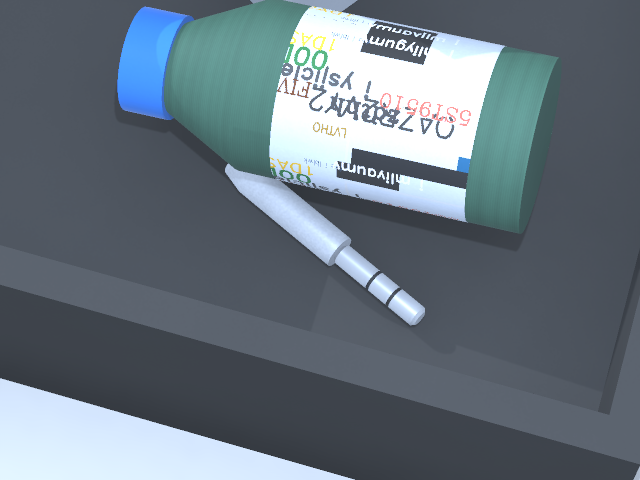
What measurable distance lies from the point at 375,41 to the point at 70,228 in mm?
106

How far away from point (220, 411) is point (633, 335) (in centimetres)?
11.4

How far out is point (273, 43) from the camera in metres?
0.571

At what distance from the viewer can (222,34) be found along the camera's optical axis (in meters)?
0.579

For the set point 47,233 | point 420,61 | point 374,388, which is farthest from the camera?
point 47,233

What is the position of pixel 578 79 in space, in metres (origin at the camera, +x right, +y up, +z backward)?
(0.076, 0.047, -0.628)

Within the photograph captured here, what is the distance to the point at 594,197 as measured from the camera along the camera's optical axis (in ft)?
2.008

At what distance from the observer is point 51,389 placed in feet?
1.927

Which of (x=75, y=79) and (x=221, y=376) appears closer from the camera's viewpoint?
(x=221, y=376)

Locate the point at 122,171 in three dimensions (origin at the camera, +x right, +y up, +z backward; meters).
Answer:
(-0.057, 0.020, -0.614)

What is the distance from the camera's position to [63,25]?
634 mm

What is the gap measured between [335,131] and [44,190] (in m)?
0.096

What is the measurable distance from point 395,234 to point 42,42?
12.1cm

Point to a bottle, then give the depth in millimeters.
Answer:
(353, 105), 564 millimeters

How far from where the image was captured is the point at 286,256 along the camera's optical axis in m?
0.604

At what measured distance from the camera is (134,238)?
0.606m

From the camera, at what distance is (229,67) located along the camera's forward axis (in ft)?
1.878
